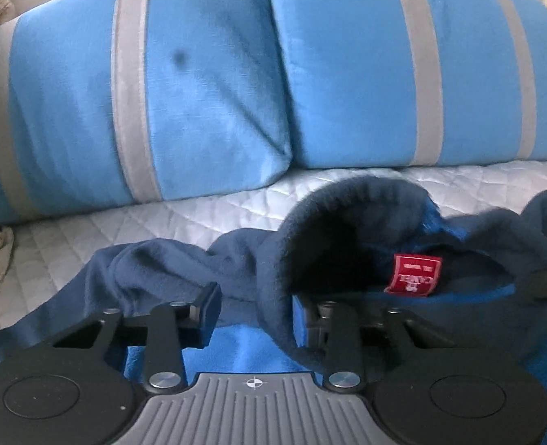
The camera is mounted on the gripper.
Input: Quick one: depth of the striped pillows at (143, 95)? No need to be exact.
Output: 298 millimetres.
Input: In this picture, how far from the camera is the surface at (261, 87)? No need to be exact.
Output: 324 millimetres.
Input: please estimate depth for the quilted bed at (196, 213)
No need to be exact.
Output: 346 millimetres.
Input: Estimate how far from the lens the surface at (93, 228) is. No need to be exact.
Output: 338 millimetres.
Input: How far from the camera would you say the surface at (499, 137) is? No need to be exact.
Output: 352 millimetres.
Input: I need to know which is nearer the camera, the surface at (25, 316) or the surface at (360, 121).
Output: The surface at (25, 316).
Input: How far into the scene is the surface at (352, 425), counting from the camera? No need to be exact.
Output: 47 millimetres.
